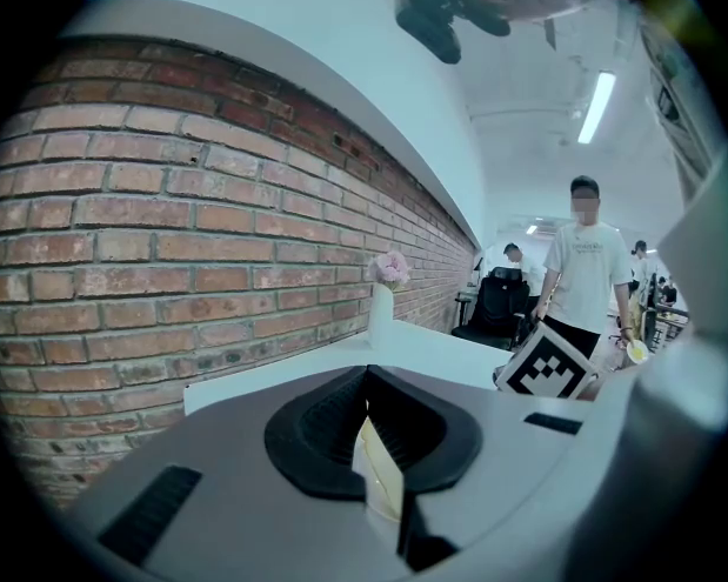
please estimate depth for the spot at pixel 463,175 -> Relative to the camera, the spot at pixel 463,175 sits at a depth of 41.0 inches.
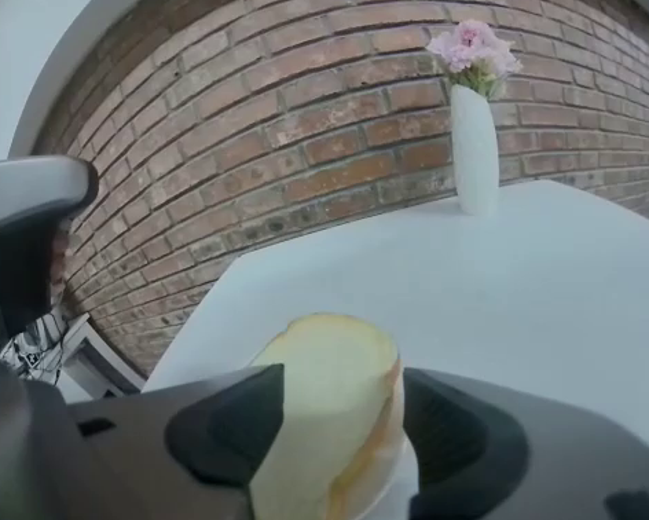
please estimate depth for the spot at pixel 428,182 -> Relative to the camera, the spot at pixel 428,182 sits at a depth of 15.1 inches.
